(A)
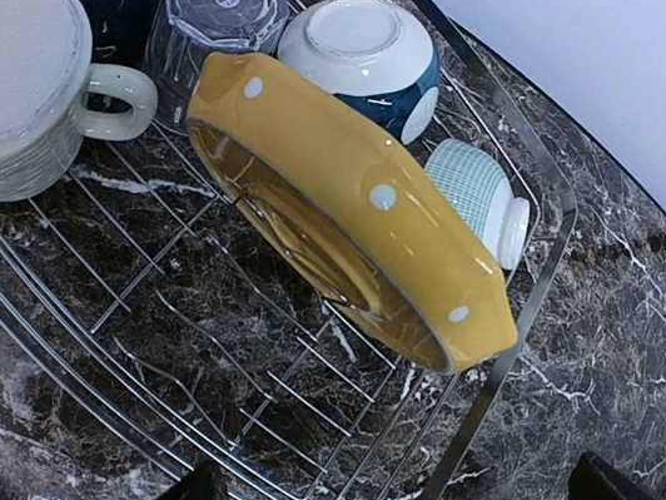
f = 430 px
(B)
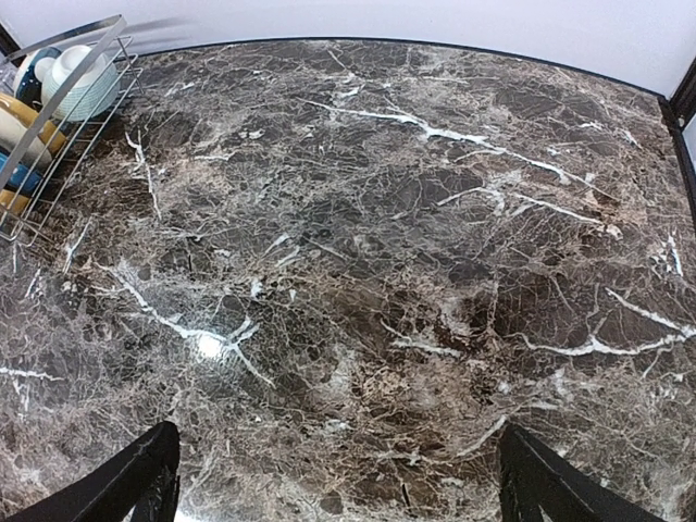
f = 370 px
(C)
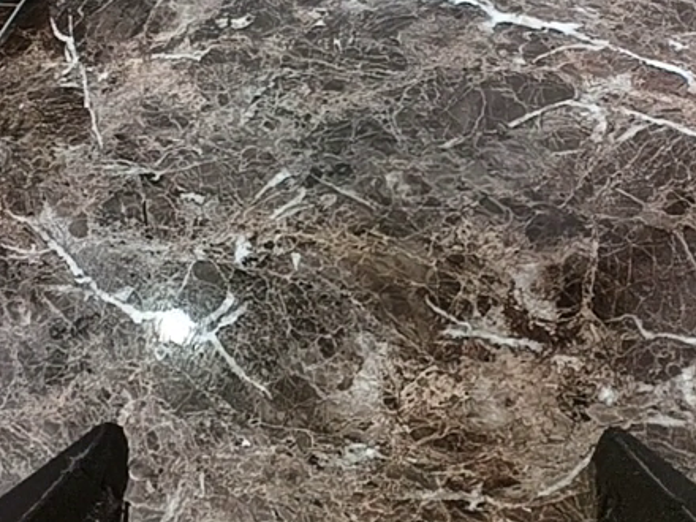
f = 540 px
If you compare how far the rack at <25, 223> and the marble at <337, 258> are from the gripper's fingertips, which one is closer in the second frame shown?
marble

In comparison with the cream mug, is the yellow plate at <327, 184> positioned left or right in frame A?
right

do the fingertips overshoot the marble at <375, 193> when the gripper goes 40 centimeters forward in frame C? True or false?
True.

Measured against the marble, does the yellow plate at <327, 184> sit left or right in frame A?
right

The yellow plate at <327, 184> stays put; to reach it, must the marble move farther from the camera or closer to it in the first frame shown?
closer

